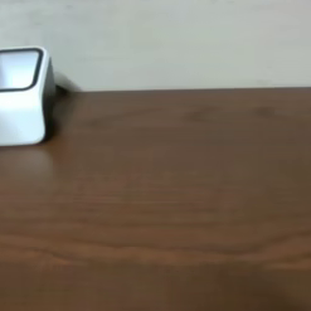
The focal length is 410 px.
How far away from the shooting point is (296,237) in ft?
1.111

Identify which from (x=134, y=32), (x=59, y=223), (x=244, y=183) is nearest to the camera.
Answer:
(x=59, y=223)

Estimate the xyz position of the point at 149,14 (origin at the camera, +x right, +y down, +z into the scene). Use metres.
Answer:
(-0.009, -0.195, 0.560)

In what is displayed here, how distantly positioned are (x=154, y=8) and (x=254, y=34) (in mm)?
144

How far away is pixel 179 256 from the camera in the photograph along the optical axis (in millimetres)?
328

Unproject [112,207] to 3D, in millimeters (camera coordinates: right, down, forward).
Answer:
(-40, 48, 386)

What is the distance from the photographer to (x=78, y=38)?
0.587m

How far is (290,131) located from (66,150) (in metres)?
0.267

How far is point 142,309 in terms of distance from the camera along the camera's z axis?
0.947ft

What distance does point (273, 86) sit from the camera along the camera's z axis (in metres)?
0.601

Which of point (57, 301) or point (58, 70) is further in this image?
point (58, 70)

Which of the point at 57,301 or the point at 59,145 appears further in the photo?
the point at 59,145

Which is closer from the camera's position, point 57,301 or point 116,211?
point 57,301

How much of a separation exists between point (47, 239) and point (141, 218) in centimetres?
8.4

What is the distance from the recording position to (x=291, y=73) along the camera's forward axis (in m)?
0.590

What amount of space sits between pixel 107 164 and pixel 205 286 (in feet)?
0.631

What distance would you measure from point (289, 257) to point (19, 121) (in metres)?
0.327

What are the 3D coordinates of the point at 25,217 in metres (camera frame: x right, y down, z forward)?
(-0.121, 0.057, 0.381)

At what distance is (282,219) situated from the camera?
358 millimetres

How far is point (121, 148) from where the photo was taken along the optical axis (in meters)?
0.477

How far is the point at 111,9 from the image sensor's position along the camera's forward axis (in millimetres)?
561

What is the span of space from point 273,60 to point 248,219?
305mm

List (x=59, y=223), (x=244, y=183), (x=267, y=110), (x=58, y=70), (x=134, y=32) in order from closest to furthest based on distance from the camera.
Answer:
(x=59, y=223) → (x=244, y=183) → (x=267, y=110) → (x=134, y=32) → (x=58, y=70)
